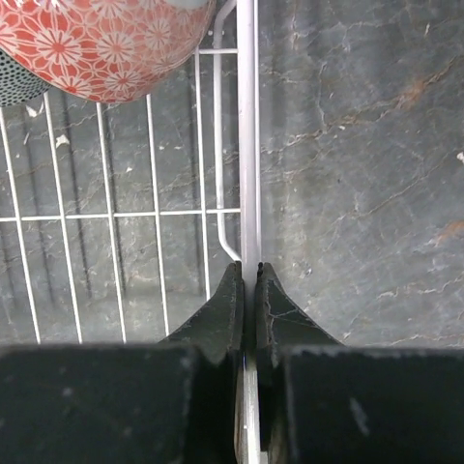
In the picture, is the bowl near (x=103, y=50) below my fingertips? No.
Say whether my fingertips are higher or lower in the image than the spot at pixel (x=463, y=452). Higher.
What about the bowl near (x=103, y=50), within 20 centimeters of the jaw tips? Yes.
